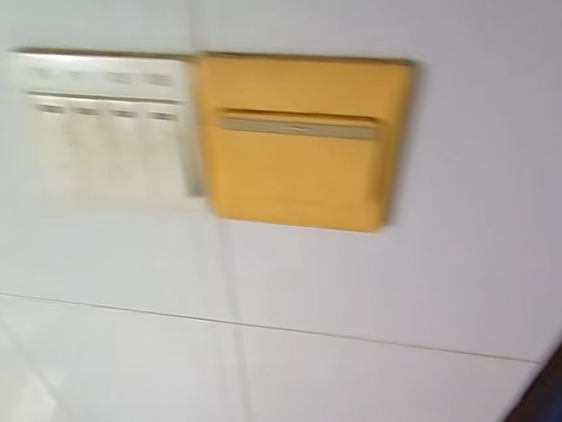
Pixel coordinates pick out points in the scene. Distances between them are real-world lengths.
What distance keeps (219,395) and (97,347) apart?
333mm

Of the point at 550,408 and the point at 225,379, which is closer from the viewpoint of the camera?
the point at 225,379

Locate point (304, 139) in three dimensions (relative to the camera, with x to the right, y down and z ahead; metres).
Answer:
(0.010, -0.030, 0.176)

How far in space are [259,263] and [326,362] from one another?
90.5cm

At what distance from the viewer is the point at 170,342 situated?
110.6 centimetres

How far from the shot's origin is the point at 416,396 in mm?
973

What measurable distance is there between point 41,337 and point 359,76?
3.608 feet

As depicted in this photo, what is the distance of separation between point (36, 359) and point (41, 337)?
2.04 inches

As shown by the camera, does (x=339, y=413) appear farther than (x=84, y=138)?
Yes

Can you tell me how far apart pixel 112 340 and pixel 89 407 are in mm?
165

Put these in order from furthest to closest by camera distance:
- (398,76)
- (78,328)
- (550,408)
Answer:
(550,408) → (78,328) → (398,76)

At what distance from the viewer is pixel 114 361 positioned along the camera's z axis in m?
1.065

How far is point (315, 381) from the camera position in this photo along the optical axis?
3.570 ft

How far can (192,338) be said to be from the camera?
1.116 m

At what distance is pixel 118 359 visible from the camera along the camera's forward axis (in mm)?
1067

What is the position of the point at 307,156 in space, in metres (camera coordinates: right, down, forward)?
(0.011, -0.023, 0.180)

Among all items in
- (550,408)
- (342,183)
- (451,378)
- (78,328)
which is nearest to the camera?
(342,183)

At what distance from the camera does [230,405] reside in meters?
1.102

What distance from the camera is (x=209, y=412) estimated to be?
109.4 centimetres

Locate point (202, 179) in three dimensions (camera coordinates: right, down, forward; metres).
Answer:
(-0.038, -0.015, 0.202)

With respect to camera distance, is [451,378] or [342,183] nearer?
[342,183]

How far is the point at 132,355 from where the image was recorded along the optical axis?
1082 mm

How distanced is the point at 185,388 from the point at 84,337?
0.286 metres
